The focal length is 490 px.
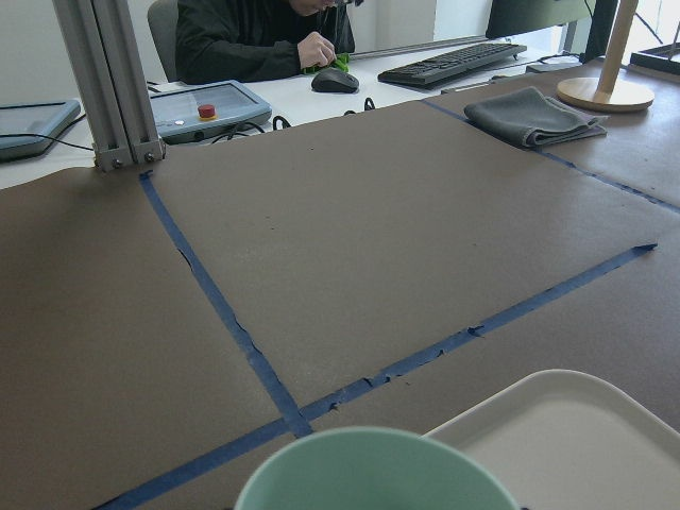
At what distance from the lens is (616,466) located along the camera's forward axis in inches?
9.38

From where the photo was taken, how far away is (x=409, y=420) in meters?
0.26

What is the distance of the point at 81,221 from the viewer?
441mm

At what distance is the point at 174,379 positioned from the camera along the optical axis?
0.29m

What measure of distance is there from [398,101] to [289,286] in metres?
0.79

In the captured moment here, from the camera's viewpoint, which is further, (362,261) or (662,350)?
(362,261)

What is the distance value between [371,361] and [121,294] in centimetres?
18.8

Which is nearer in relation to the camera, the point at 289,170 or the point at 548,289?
the point at 548,289

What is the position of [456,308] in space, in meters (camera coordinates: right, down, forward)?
(0.079, 0.035, 0.339)

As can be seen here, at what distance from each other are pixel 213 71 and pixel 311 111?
0.33 metres

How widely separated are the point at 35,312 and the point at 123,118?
0.24 meters

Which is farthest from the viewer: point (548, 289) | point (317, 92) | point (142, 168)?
point (317, 92)

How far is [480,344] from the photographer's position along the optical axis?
1.016ft

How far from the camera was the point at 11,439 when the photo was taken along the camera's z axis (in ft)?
0.85

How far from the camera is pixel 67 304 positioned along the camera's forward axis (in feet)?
1.14

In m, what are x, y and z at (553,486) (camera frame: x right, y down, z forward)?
(0.099, 0.107, 0.231)

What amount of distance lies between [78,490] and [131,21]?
0.41 m

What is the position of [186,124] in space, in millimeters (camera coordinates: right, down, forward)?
(-264, -228, 846)

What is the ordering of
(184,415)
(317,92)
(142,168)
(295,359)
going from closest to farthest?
(184,415) → (295,359) → (142,168) → (317,92)

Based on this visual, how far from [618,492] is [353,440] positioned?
0.443 ft

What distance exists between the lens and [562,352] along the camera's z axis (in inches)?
11.96

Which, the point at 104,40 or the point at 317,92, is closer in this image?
the point at 104,40

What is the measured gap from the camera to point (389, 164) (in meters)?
0.53
